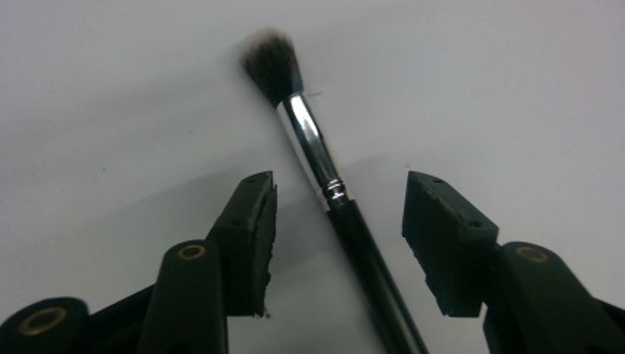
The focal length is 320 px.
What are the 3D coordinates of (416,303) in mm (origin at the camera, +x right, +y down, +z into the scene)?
(40, 49, 123)

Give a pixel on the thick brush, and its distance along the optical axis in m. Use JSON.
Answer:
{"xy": [335, 199], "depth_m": 0.122}

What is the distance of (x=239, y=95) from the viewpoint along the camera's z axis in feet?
0.44

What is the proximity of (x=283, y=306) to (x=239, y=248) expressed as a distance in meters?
0.06

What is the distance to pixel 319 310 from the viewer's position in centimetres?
12.0

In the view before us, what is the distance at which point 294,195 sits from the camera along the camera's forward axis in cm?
12.7

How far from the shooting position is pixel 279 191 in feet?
0.42

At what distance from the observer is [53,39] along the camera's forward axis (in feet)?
0.43

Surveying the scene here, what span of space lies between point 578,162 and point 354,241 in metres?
0.11

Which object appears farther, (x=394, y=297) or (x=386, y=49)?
(x=386, y=49)

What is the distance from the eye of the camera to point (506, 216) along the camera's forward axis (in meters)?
0.13

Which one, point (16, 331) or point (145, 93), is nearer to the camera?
point (16, 331)

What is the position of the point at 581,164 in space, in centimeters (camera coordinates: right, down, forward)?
(11.7, -0.6, 13.8)

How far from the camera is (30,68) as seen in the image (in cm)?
12.8

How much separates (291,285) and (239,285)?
0.05 m

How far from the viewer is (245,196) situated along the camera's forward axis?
83mm

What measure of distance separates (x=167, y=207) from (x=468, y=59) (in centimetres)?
14.4
